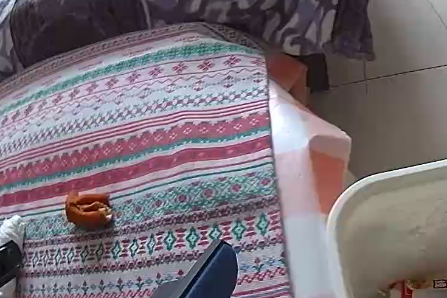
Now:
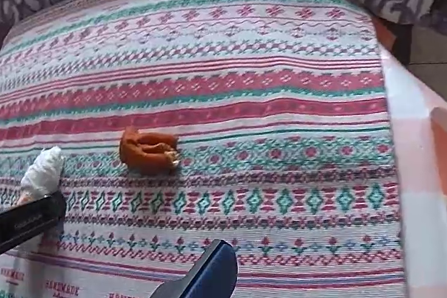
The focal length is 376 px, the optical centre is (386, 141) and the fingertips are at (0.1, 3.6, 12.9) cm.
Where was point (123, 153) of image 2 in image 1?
[68, 214]
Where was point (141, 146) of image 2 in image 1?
[80, 207]
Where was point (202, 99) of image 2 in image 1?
[125, 159]
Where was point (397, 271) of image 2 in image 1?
[283, 286]
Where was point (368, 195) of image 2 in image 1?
[257, 223]
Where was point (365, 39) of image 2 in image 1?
[256, 81]
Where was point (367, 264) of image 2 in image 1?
[259, 282]
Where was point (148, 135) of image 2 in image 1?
[86, 196]
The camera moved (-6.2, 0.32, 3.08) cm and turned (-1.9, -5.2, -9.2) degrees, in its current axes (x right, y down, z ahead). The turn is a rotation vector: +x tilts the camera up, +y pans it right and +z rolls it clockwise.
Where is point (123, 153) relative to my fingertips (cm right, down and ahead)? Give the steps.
Match in image 1: (68, 214)
Lens distortion: too large to triangulate
Estimated depth ≈ 20.6 cm
Right of the camera ≈ -17.6 cm
Down from the camera ≈ 0.8 cm
Offset = (right, down, depth) − fingertips = (-17.6, 0.8, 20.6) − (0.1, 3.6, 12.9) = (-17.7, -2.8, 7.7) cm
If I closed now, would that point be between the fingertips? no
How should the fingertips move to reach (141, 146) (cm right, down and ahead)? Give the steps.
Match in image 1: (80, 207)
Lens distortion: too large to triangulate
Estimated depth ≈ 20.7 cm
Right of the camera ≈ -16.0 cm
Down from the camera ≈ 0.3 cm
Offset = (right, down, depth) − fingertips = (-16.0, 0.3, 20.7) − (0.1, 3.6, 12.9) = (-16.1, -3.3, 7.8) cm
If I closed now, would that point be between the fingertips? no
